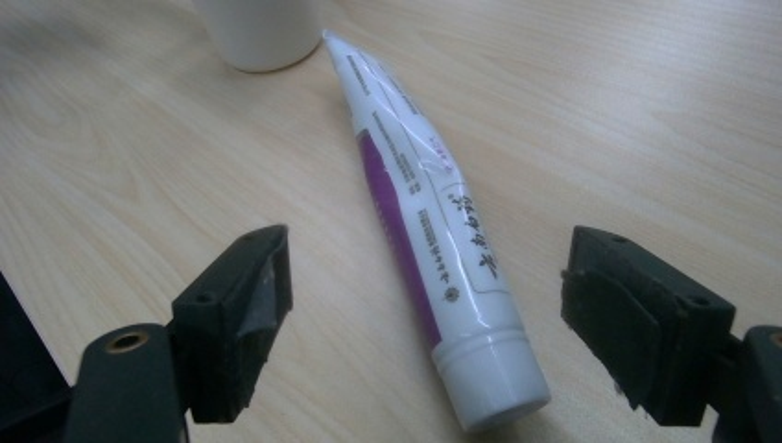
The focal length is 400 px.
> How far should the jaws open to grab the toothpaste tube? No need to be exact.
3 cm.
> Need to know the nearer one: the toothpaste tube or the cup.
The toothpaste tube.
